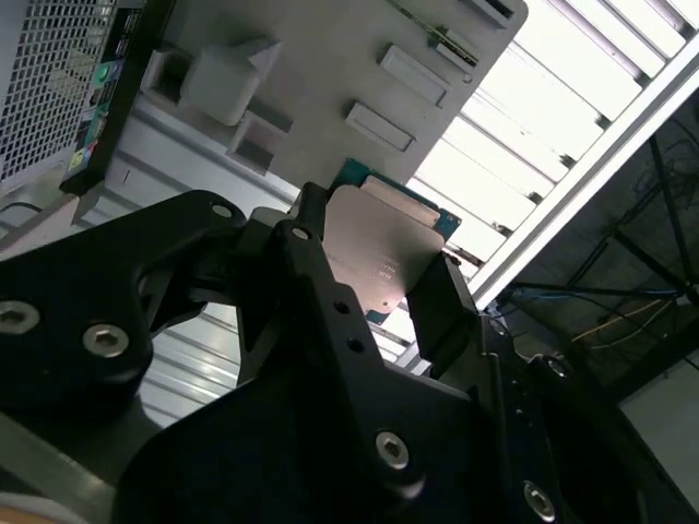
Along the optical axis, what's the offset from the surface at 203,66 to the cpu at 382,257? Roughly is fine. About -5 centimetres.
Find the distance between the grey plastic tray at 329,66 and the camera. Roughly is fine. About 32 centimetres.
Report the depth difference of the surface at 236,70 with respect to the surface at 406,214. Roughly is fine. About 6 centimetres.
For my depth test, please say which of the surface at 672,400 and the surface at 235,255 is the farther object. The surface at 672,400.
